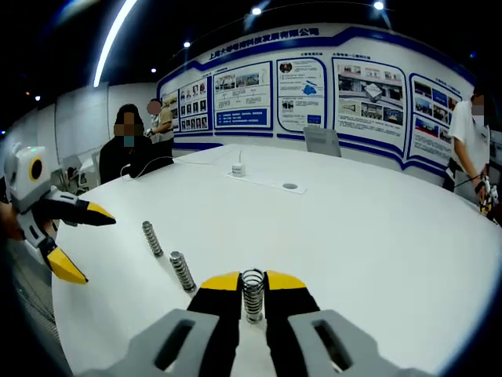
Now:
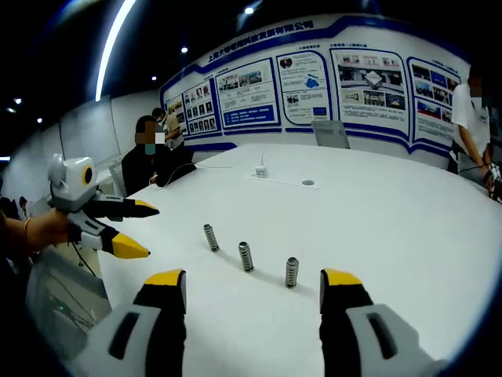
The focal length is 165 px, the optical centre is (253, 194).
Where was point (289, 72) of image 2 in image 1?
[288, 77]
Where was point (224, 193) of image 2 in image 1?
[191, 190]
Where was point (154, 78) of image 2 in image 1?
[153, 70]
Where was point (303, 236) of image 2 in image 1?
[271, 251]
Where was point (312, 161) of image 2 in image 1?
[299, 165]
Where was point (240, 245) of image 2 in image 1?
[172, 256]
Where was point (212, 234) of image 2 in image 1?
[153, 234]
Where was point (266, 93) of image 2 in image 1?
[261, 96]
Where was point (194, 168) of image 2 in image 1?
[170, 162]
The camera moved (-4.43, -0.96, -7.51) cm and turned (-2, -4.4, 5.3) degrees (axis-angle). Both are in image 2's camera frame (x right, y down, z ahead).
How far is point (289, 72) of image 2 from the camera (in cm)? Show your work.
Match in image 1: (288, 77)
Lens distortion: too large to triangulate
Depth ≈ 174.5 cm
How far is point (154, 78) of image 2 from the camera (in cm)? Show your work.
Match in image 1: (153, 70)
Lens distortion: too large to triangulate
Depth ≈ 278.9 cm
